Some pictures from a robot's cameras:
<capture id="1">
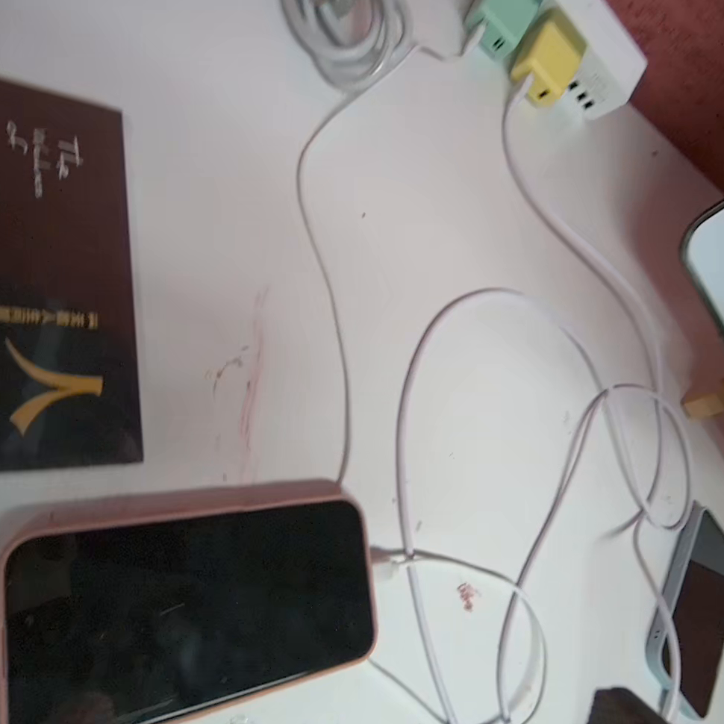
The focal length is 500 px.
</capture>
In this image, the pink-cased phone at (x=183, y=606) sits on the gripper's left.
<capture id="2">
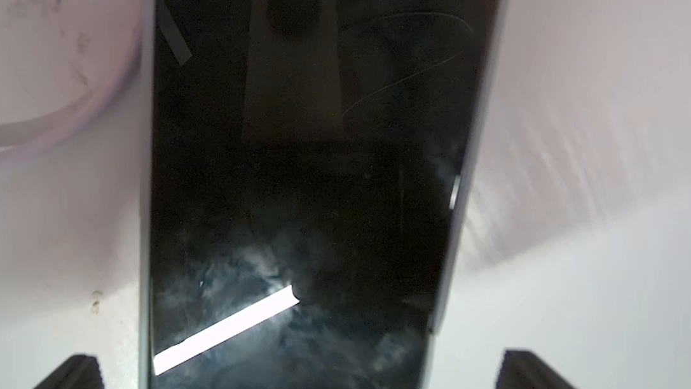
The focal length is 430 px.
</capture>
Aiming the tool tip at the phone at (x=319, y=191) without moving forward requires 0.5 cm right and 3.3 cm up.
